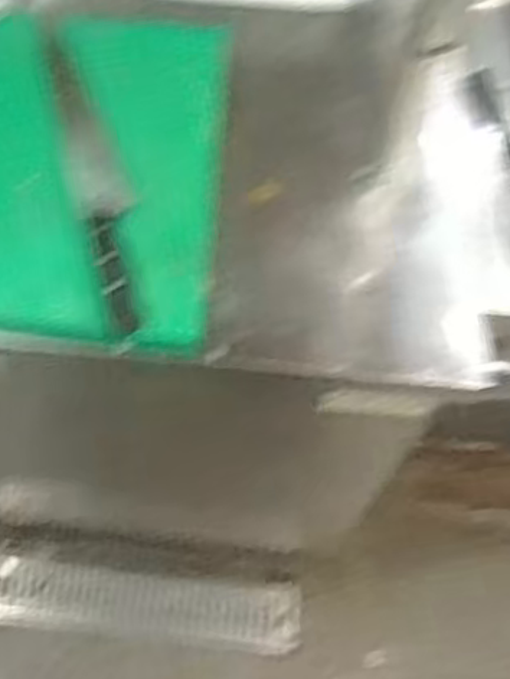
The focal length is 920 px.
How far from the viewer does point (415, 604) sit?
1.482 m

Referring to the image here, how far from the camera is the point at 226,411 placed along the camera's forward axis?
1483mm

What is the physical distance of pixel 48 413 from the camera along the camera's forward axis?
4.754 feet

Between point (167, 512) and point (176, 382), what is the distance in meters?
0.205

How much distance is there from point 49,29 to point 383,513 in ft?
2.960

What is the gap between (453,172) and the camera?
99.6 cm

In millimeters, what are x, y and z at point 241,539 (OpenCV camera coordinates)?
(-27, 310, 1484)

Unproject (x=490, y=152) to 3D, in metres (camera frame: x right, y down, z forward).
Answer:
(0.240, -0.196, 0.981)

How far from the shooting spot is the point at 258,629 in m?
1.462

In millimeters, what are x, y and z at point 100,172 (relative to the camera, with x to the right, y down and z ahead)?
(-153, -165, 884)

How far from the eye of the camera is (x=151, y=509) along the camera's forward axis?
1.474m

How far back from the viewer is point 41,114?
906 millimetres

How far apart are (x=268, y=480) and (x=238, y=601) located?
0.189 m

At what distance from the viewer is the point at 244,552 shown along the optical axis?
148.3 centimetres

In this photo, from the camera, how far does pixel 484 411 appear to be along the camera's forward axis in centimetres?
152.8
